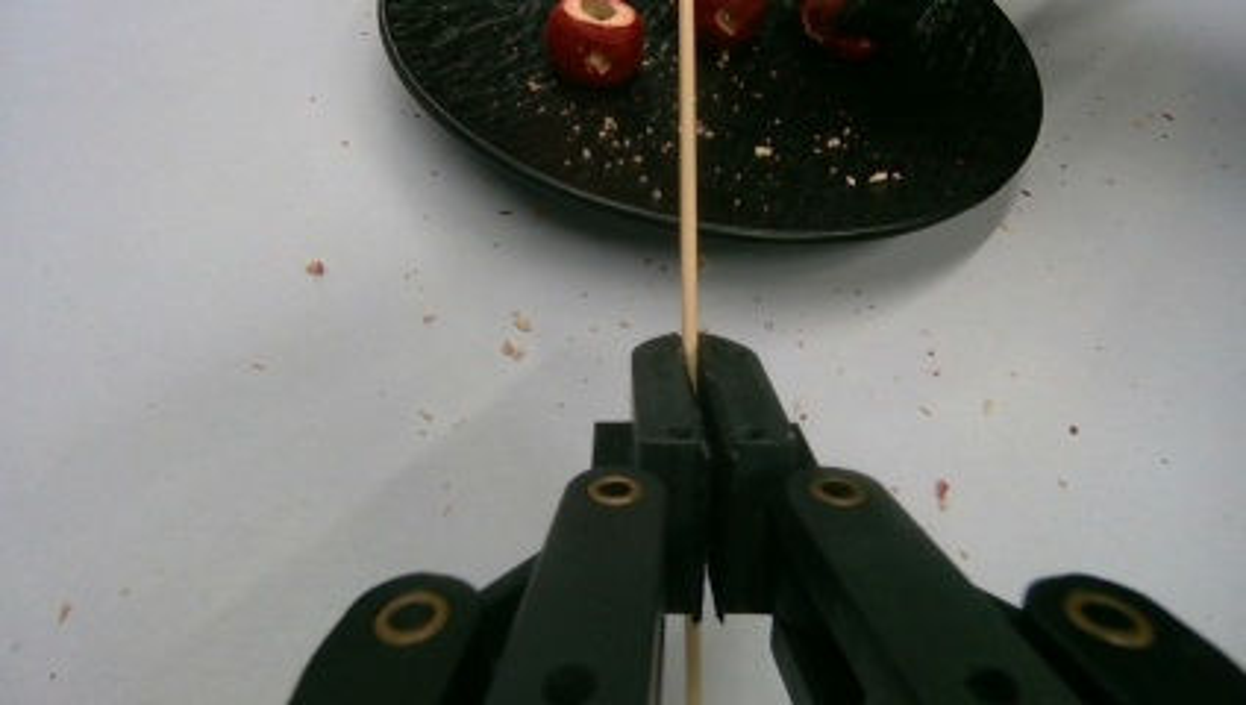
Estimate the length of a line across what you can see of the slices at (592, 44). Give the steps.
Physical size ≈ 2.9 cm
Endpoints: (545, 44), (642, 44)
Size in pixels = 642 - 545 = 97 px
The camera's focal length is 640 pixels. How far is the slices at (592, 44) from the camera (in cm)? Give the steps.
Distance from the camera = focal length × physical size / size in pixels = 640 × 2.9 / 97 = 19.1 cm
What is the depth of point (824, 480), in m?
0.07
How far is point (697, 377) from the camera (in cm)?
9.5
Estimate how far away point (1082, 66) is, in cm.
25.3
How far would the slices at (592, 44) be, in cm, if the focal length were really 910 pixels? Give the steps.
Distance from the camera = focal length × physical size / size in pixels = 910 × 2.9 / 97 = 27.2 cm
